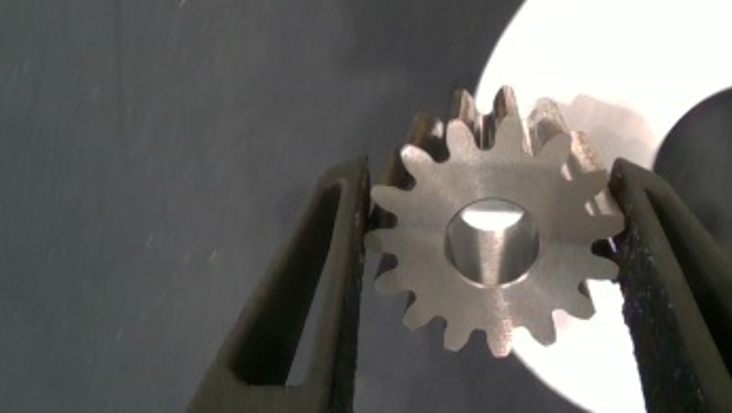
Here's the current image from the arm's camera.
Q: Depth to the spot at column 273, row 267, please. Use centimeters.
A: around 9.5 centimeters
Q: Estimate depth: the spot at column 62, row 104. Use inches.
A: around 6.7 inches
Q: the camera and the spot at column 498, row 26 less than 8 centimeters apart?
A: no
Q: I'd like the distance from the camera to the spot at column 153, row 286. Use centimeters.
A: around 18.3 centimeters
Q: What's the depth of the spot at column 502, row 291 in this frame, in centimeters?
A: around 11.5 centimeters
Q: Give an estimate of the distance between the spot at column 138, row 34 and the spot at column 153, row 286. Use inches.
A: around 2.5 inches
